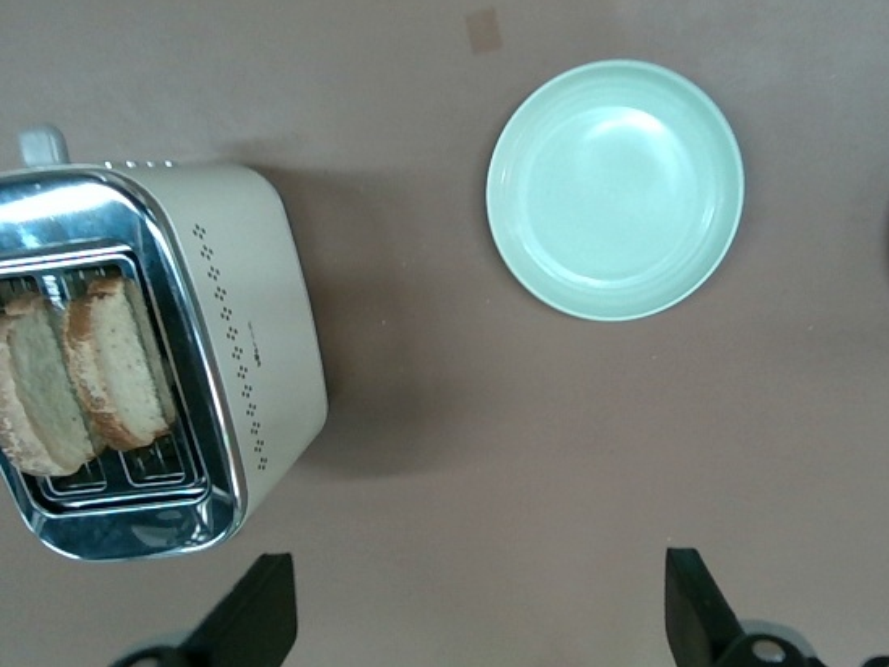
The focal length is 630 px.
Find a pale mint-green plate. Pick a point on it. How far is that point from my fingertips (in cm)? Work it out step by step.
Where the fingertips would meet: pixel (483, 564), depth ≈ 16.4 cm
Pale mint-green plate: pixel (617, 183), depth ≈ 50.5 cm
Forward = object depth - fingertip depth = 50.5 - 16.4 = 34.1 cm
Right of the fingertips ≈ 8.6 cm
Down from the fingertips ≈ -17.8 cm
Distance = √(forward² + right² + down²) = √(34.1² + 8.6² + (-17.8)²) = 39.4 cm
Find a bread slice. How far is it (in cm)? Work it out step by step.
Pixel: (109, 340)
Opposite edges: (91, 282), (138, 447)
Apparent size = √((138 - 91)² + (447 - 282)²) = 172 px
Actual size ≈ 9.7 cm
Distance from the camera = focal length · actual size / apparent size = 630 · 9.7 / 172 = 35.5 cm
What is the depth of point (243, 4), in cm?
48.5
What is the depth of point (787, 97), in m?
0.489
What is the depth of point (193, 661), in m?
0.111
